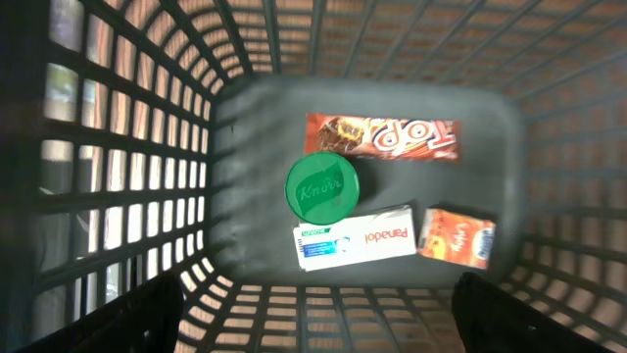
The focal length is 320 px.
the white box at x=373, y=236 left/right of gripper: Right
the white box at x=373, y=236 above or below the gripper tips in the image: Above
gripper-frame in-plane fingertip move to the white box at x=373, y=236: Right 0.062 m, down 0.133 m
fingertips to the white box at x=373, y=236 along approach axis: 0.204 m
